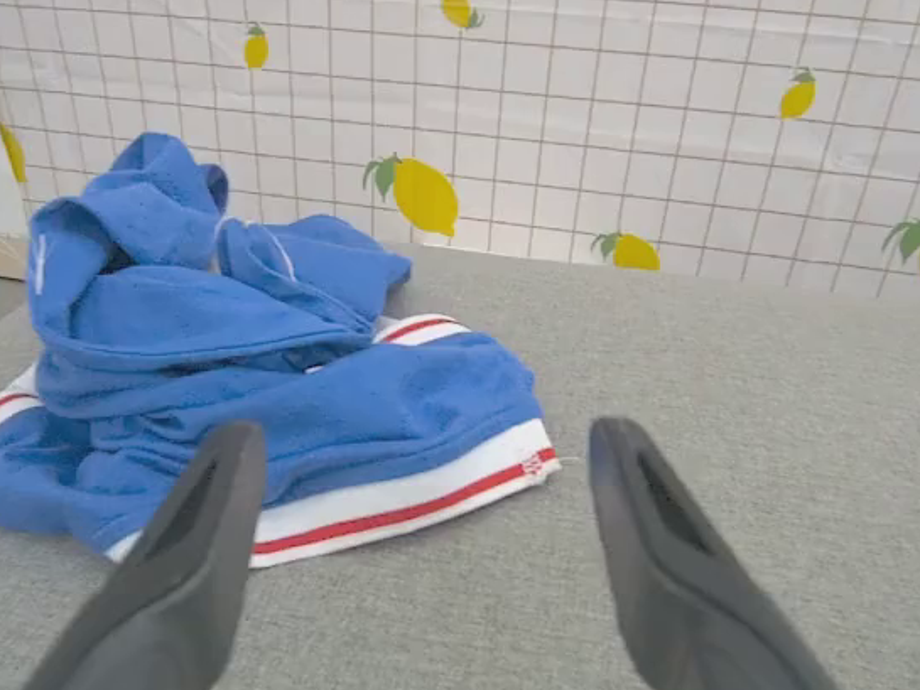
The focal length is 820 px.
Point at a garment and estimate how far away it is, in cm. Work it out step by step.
Location: (205, 314)
Edges: (30, 310), (492, 500)
Size in pixels = √((492 - 30)² + (500 - 310)²) = 500 px
True size ≈ 15.6 cm
Distance from the camera = focal length × true size / size in pixels = 820 × 15.6 / 500 = 25.6 cm
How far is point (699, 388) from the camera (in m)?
0.332
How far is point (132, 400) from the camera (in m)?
0.249
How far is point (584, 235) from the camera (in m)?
0.935
